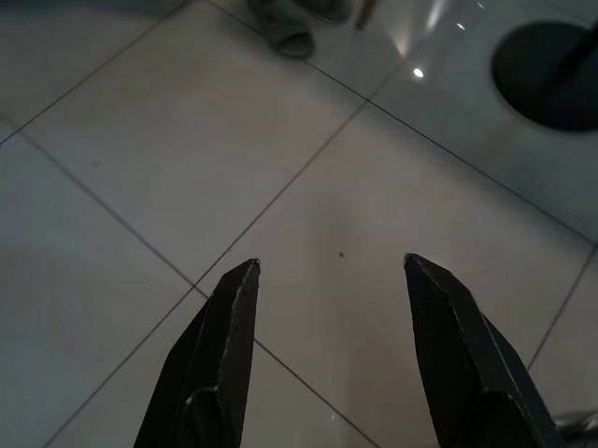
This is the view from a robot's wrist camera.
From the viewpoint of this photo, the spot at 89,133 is 859 mm away.
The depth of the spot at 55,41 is 944 mm.
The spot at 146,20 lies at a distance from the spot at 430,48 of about 727 mm.
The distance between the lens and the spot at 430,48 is 961 mm.
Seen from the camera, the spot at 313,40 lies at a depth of 957 mm.
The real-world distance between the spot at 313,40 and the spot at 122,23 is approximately 489 mm.
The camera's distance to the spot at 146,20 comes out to 974 mm.
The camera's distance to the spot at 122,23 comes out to 969 mm.
